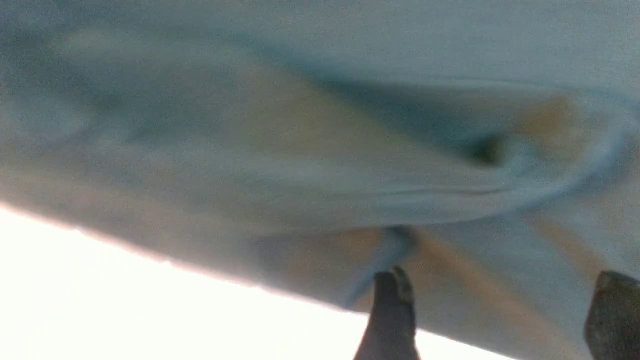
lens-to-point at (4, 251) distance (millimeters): 237
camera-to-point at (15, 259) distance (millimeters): 238
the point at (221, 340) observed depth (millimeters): 238
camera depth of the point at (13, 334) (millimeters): 256
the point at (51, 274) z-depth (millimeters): 238
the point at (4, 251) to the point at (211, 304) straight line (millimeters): 113
